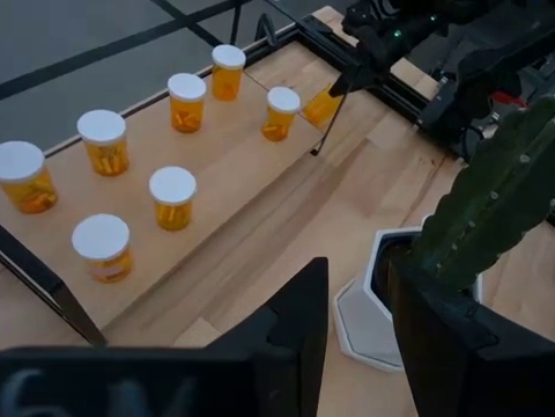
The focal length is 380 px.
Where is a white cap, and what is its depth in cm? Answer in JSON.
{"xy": [15, 158], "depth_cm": 34.4}
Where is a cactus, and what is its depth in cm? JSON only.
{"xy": [518, 174], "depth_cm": 24.2}
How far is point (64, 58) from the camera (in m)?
1.649
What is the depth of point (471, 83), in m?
0.635
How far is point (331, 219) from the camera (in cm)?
56.3
